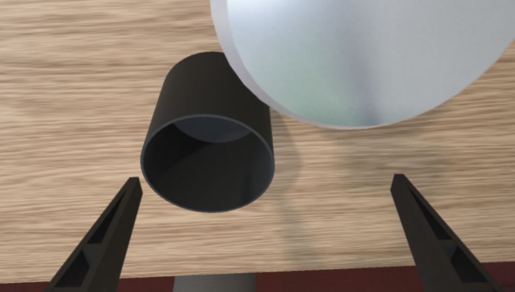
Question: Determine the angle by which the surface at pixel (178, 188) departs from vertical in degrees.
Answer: 0

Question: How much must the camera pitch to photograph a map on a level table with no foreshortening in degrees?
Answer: 40

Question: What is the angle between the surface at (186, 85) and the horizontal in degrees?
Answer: 90

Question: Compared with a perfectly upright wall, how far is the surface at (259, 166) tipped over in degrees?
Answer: 0

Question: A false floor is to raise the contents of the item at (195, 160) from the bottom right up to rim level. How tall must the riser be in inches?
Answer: 2.2

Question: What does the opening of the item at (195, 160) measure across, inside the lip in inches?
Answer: 2.4

